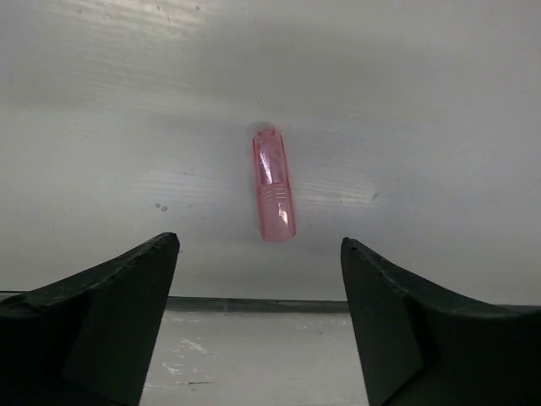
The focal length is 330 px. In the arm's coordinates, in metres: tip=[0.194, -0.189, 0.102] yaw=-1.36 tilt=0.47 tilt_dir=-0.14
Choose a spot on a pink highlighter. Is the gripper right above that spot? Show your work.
Pink highlighter: pixel (275, 200)
Where the gripper would land: (239, 170)
Error right in the image ≈ 0.024 m
Error up in the image ≈ -0.021 m
Image right, in the arm's axes = (cos(yaw), sin(yaw)) = (cos(-1.36), sin(-1.36)) = (0.209, -0.978)
Image up, in the arm's axes = (-sin(yaw), cos(yaw)) = (0.978, 0.209)
Move = error right · image right + error up · image up = 0.024 · (0.209, -0.978) + (-0.021) · (0.978, 0.209) = (-0.016, -0.028) m
Goal = tip + move = (0.194, -0.189) + (-0.016, -0.028) = (0.178, -0.217) m
Distance to move = √((-0.016)² + (-0.028)²) = 0.032 m
Lined up (within 0.02 m)? 0.032 ≥ 0.02, so no
